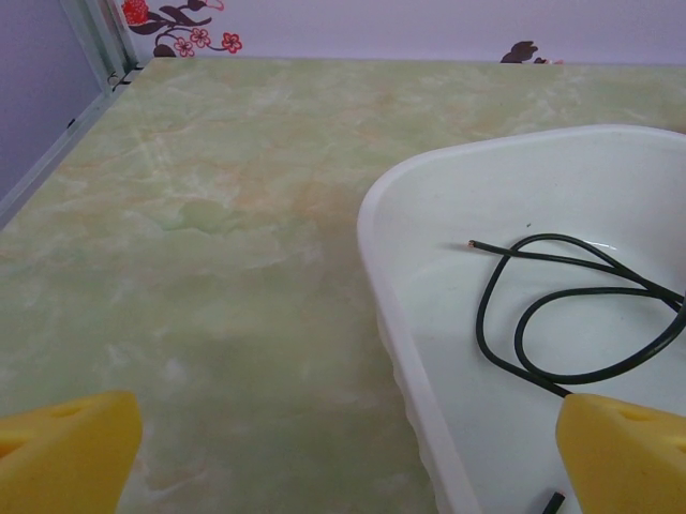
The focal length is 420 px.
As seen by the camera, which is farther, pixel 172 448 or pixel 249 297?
pixel 249 297

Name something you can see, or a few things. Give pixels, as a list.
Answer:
- black cable (557, 311)

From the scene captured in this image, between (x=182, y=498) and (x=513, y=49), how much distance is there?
1.445 ft

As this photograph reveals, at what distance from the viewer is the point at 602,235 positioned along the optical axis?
0.210 meters

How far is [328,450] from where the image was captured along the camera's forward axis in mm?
157

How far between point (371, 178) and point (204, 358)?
5.78 inches

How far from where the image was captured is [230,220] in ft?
0.793

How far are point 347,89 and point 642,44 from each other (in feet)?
0.940

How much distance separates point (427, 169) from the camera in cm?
17.0

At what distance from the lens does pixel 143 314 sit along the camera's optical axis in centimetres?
19.9

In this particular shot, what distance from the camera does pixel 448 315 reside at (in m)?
0.190

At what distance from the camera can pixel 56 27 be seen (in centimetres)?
36.5

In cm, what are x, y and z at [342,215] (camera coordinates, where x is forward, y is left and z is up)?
(24.2, 0.0, 2.3)

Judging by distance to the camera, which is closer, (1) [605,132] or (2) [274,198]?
(1) [605,132]

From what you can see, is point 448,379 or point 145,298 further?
point 145,298

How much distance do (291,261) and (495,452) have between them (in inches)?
4.99

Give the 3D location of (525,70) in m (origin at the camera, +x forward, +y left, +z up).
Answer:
(0.361, -0.158, 0.161)

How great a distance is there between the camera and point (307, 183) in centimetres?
26.3
